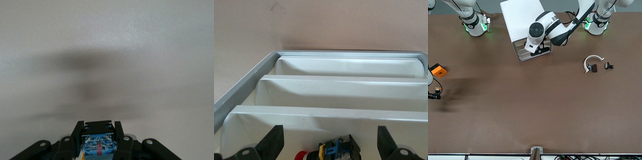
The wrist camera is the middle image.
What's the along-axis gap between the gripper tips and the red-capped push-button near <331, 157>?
about 1.0 cm

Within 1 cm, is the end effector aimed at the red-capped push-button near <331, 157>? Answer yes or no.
no

